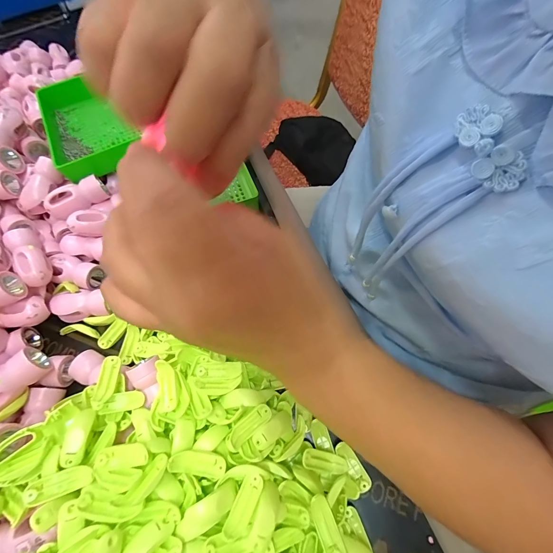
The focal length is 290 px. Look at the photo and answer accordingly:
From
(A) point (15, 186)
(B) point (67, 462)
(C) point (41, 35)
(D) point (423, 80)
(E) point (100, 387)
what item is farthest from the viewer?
(C) point (41, 35)

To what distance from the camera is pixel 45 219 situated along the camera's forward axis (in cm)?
35.8

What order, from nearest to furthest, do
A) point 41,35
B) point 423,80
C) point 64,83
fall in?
point 423,80, point 64,83, point 41,35

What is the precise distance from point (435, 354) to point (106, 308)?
335 millimetres

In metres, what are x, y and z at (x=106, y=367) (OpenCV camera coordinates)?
(-0.153, 0.081, 0.263)

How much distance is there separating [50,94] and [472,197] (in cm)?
50.4

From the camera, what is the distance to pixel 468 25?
0.152 meters

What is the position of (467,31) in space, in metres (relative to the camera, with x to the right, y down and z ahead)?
(0.100, -0.128, 0.153)

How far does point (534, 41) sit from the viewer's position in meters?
0.137

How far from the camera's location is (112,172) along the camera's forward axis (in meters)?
0.363

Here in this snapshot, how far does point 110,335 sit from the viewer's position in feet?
1.029

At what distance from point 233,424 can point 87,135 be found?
1.304 feet

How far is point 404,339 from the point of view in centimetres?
29.2

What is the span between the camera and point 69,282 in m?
0.323

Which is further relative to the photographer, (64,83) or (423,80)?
(64,83)

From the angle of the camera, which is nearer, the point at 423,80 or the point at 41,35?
the point at 423,80

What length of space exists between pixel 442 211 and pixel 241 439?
222 millimetres

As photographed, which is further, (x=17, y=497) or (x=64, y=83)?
(x=64, y=83)

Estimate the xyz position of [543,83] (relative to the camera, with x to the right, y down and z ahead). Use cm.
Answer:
(12.4, -8.9, 13.6)

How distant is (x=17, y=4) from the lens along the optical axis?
637 millimetres

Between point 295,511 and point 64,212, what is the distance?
0.381 metres

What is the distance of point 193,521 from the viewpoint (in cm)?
20.1

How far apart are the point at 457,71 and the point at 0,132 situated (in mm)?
456
